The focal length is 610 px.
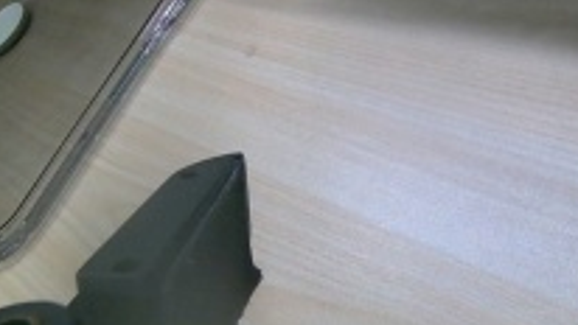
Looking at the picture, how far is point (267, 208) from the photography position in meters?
0.20

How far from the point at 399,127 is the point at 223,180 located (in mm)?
101

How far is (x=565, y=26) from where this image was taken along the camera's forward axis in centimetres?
16.3

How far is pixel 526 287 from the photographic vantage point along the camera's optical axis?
13.9cm

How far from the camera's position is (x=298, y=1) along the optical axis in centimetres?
24.3

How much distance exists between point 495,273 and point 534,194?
23 mm

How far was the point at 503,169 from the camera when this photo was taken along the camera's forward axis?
15.6 centimetres

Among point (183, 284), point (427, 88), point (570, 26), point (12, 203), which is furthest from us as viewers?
point (12, 203)

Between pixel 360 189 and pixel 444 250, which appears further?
pixel 360 189

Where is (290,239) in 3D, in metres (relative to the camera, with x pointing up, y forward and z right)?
(-0.024, 0.191, 0.001)

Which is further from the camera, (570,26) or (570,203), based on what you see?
(570,26)

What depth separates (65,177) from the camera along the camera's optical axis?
280 millimetres

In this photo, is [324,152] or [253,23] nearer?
[324,152]

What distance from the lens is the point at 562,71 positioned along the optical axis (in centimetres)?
15.8

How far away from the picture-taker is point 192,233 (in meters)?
0.08

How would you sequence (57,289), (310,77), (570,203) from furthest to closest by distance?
1. (57,289)
2. (310,77)
3. (570,203)

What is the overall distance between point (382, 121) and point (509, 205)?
53 millimetres

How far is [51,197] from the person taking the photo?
0.28 meters

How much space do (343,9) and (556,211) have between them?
0.12 meters

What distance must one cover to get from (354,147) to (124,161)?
0.11m

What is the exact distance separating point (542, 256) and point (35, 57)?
0.30 metres

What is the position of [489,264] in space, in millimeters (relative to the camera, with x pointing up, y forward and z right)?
(-26, 147, 50)

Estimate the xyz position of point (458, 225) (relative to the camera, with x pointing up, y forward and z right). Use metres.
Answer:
(-0.017, 0.158, 0.045)
